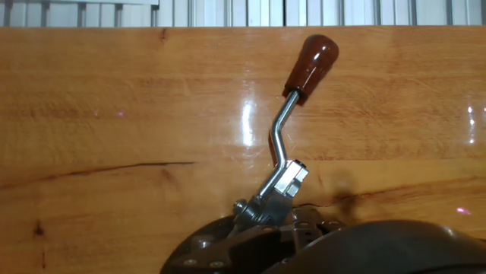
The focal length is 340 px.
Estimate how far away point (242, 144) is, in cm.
41.2
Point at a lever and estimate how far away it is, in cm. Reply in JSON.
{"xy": [266, 210], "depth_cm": 32.3}
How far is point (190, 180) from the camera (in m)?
0.41
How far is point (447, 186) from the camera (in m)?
0.41
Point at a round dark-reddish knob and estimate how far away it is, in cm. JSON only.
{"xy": [320, 52], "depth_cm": 37.6}
